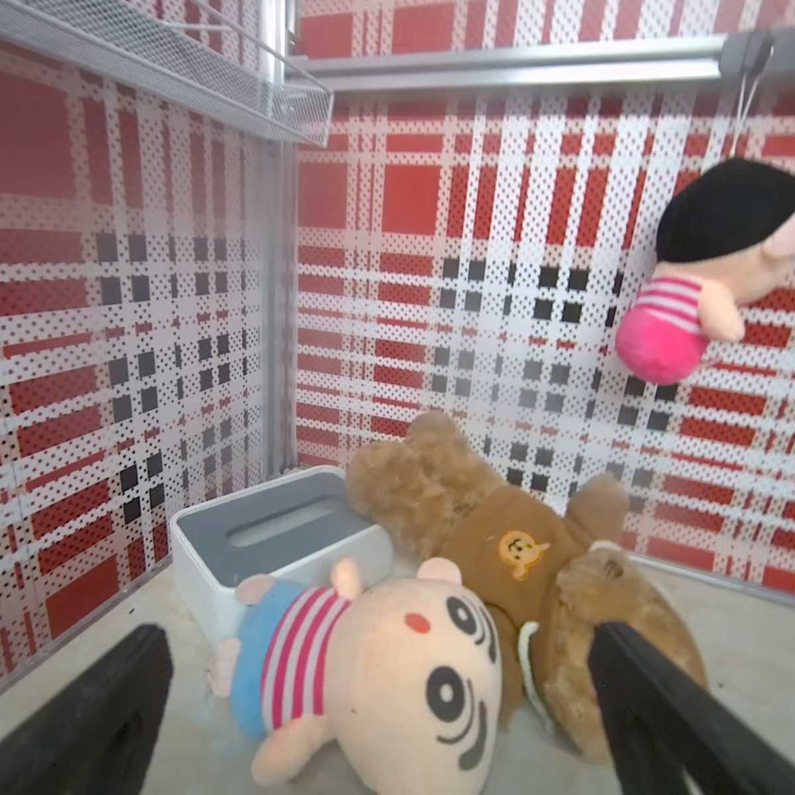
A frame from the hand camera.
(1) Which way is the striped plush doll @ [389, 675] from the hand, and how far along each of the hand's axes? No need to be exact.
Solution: For the jaws to reach the striped plush doll @ [389, 675], they need to travel 6 millimetres to the right, 139 millimetres down and 83 millimetres forward.
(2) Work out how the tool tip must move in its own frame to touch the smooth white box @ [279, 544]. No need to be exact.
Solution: The hand-frame displacement from the fingertips to the smooth white box @ [279, 544] is 83 millimetres to the left, 188 millimetres down and 220 millimetres forward.
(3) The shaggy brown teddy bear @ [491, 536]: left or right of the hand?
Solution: From the hand's current position, the shaggy brown teddy bear @ [491, 536] is to the right.
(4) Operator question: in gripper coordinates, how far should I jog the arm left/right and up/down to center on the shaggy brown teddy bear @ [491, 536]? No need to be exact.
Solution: To center the shaggy brown teddy bear @ [491, 536] on the tool axis, the gripper moves 93 millimetres to the right and 173 millimetres down.
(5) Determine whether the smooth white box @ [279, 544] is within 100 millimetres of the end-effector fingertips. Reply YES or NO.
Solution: NO.
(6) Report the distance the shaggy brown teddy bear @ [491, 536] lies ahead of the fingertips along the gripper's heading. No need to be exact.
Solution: The forward offset of the shaggy brown teddy bear @ [491, 536] from the gripper's fingertips along the approach axis is 213 millimetres.
